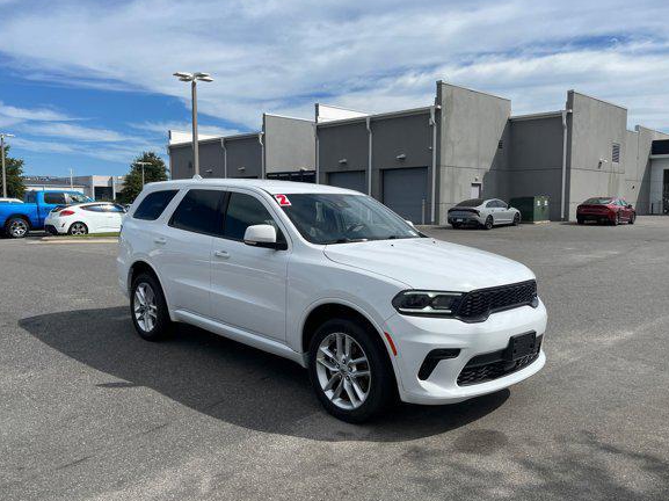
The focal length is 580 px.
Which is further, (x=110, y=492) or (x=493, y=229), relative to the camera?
(x=493, y=229)

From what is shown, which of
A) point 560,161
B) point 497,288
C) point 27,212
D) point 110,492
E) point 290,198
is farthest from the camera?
point 560,161

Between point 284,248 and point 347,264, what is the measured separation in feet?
2.26

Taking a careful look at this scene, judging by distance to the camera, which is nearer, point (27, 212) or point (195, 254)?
point (195, 254)

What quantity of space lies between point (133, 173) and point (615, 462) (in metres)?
81.5

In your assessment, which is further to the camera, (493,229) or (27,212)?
(493,229)

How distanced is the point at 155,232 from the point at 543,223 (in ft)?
96.0

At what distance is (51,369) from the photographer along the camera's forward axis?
5.34 m

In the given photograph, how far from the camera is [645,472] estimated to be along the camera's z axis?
346 centimetres

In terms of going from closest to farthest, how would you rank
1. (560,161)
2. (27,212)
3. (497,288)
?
(497,288)
(27,212)
(560,161)

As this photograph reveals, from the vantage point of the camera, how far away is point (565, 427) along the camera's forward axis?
4.13 m

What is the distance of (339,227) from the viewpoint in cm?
493

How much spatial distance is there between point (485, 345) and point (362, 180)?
31.6 meters

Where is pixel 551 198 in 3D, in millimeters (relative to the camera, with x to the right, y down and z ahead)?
(12819, -3054, 34168)

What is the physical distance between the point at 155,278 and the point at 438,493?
4.02m

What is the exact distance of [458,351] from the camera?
3.76m

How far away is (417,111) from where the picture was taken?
31.0 m

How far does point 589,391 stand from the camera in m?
4.88

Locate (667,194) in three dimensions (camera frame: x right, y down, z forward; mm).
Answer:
(29422, -4978, 51188)

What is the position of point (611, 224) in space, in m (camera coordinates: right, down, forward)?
(14.60, -1.38, 30.47)

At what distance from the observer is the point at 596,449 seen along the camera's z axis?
12.4 ft

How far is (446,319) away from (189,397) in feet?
7.23

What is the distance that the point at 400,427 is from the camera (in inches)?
161
